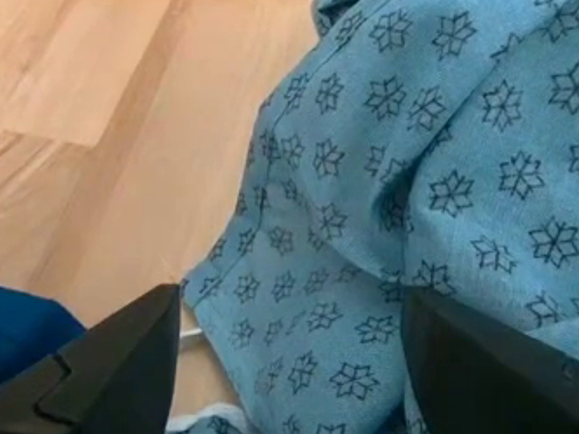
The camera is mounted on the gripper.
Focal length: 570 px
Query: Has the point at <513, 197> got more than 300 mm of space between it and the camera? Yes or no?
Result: No
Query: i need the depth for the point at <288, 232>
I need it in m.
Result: 0.150 m
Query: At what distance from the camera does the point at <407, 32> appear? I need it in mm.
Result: 109 mm
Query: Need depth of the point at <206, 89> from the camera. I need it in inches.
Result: 9.7 in
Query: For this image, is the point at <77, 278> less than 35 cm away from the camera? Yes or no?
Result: Yes
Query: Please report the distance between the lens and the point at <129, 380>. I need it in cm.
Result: 7.1 cm
